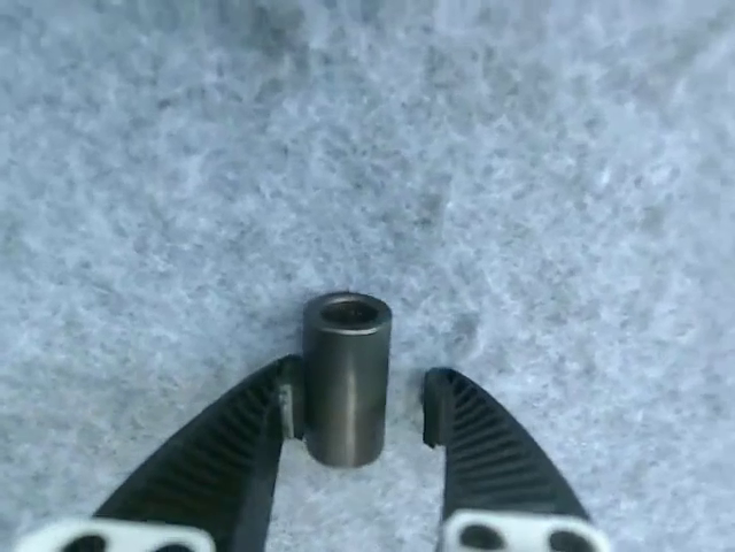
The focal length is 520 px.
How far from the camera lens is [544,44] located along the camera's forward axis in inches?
4.10

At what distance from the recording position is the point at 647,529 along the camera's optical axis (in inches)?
6.09

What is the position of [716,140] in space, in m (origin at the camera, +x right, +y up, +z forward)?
(0.072, 0.029, 0.110)

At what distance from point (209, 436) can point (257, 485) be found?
0.013 m

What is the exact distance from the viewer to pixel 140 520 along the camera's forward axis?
3.12 inches

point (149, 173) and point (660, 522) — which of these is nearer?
point (149, 173)

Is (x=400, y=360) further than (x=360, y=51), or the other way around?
(x=400, y=360)

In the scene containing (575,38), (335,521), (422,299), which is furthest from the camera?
(335,521)

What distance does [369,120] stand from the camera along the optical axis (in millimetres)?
110

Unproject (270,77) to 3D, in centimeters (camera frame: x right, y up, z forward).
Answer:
(-2.2, 4.0, 10.6)

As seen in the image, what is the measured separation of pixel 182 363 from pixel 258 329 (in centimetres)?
2.3

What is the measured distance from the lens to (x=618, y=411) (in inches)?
5.44

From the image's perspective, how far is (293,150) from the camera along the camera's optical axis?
0.112m

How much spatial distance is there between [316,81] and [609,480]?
13.2cm

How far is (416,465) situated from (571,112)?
0.099m

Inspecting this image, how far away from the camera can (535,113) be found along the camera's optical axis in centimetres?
10.9

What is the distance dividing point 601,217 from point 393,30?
6.1 cm

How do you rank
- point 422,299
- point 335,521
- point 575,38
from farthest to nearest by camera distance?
1. point 335,521
2. point 422,299
3. point 575,38

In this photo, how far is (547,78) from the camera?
0.107 meters

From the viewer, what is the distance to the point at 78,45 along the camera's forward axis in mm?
103

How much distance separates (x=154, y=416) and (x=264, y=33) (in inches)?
3.95

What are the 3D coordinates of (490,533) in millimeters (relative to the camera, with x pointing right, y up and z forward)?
(17, -38, 77)

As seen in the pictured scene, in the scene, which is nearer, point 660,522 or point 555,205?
point 555,205
